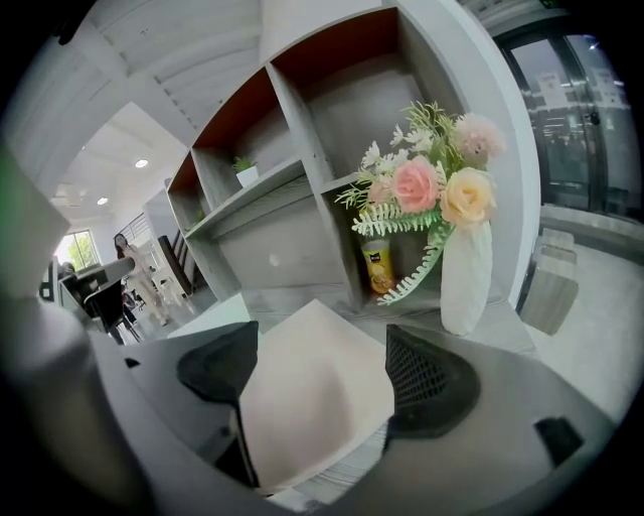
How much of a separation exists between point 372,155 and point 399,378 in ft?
0.690

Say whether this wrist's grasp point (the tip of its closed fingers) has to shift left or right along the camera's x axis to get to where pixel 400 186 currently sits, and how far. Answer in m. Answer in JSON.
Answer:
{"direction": "right", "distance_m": 0.070}

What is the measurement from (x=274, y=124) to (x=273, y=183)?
185 millimetres

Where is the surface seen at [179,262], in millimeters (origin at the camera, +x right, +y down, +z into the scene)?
(-2932, 206, 2463)

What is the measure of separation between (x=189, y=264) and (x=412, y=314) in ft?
12.700

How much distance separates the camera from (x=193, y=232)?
462mm

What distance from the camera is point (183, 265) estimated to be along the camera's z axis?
2542 mm

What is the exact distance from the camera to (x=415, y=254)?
1.114 ft

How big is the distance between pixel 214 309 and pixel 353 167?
0.608m

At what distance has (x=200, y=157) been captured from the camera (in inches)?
12.64

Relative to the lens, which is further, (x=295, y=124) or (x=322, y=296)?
(x=322, y=296)

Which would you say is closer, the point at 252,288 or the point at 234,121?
the point at 234,121

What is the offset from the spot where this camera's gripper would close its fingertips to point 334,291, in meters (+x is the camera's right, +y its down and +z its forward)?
(0.047, 0.063, 0.332)

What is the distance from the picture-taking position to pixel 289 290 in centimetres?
53.9

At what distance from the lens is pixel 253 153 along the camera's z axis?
15.28 inches

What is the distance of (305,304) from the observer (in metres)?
0.428

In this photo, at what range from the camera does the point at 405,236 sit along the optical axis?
32.9cm

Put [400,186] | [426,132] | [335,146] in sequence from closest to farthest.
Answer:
1. [400,186]
2. [426,132]
3. [335,146]

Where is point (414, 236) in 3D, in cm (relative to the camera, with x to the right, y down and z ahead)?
(21.8, -3.8, 32.2)

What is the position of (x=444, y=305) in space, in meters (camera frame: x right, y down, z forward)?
(0.191, 0.083, 0.190)

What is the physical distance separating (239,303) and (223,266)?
0.313 metres

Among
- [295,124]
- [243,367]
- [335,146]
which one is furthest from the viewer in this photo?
[335,146]

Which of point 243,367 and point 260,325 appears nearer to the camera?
point 243,367

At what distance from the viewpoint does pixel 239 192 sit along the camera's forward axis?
30.3 centimetres

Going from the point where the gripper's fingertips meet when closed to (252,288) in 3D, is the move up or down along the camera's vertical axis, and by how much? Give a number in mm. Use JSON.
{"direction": "down", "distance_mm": 117}

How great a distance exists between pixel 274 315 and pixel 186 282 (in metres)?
3.282

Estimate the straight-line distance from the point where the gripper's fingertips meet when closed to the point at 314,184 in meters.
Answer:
0.211
